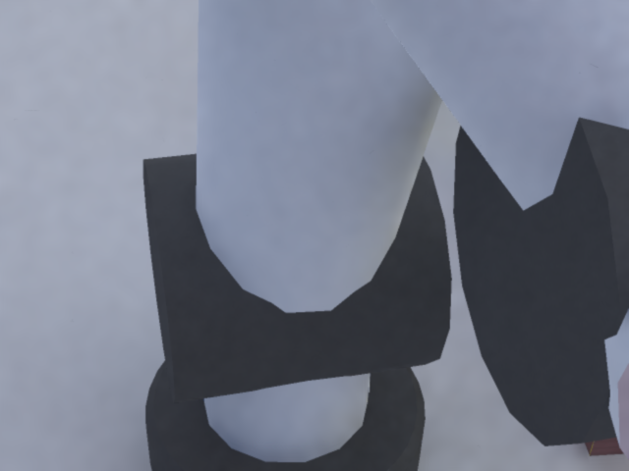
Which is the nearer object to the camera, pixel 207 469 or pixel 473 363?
pixel 207 469

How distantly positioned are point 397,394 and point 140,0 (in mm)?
487

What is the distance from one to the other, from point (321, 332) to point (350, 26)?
0.516 feet

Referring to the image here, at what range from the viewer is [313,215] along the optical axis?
1.008 ft

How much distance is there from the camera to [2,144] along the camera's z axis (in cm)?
66.6

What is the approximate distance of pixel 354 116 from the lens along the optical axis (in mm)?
267

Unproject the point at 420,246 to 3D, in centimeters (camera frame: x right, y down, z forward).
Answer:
(3.8, 0.4, 37.0)

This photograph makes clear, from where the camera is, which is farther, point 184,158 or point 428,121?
point 184,158

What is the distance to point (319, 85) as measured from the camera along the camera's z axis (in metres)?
0.255

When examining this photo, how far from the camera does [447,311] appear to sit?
37.8cm

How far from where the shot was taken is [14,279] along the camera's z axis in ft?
1.856

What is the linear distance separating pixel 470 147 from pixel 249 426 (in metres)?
0.192

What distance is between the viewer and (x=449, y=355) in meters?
0.529

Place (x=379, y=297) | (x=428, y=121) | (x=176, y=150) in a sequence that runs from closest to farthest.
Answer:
(x=428, y=121)
(x=379, y=297)
(x=176, y=150)

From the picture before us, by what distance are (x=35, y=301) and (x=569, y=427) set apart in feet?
1.252

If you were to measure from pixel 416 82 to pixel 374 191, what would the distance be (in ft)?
0.161

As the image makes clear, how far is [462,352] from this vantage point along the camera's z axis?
531 mm

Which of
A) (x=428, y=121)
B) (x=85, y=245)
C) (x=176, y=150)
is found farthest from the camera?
(x=176, y=150)

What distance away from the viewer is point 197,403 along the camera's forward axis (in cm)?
45.3

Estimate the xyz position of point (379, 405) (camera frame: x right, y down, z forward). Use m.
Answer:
(0.029, 0.076, 0.455)

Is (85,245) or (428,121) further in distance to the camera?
(85,245)

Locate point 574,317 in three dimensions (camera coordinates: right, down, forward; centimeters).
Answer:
(5.7, 1.8, 22.3)
